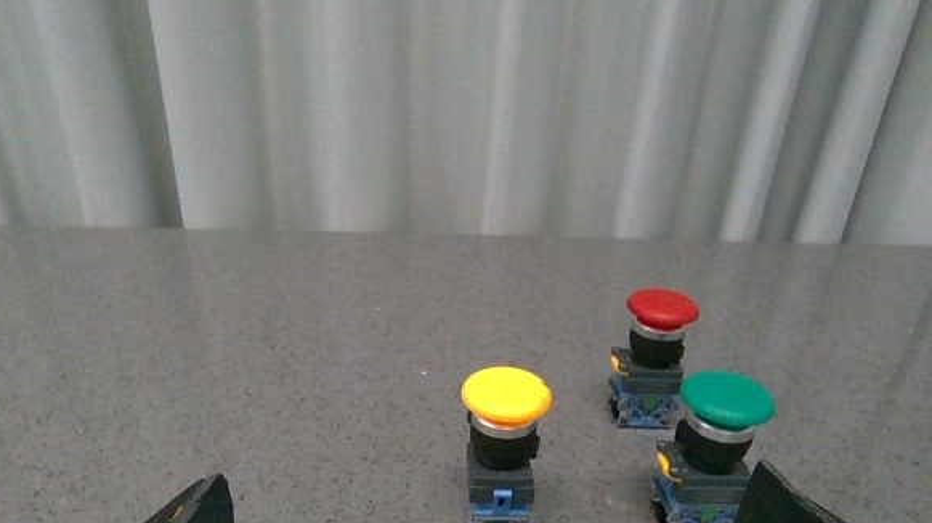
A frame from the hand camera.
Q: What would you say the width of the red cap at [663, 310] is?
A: 3.6 cm
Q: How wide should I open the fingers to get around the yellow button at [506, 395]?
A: 3.7 cm
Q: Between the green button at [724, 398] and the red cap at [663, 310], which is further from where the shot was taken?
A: the red cap
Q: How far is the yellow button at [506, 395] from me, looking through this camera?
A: 27.0 cm
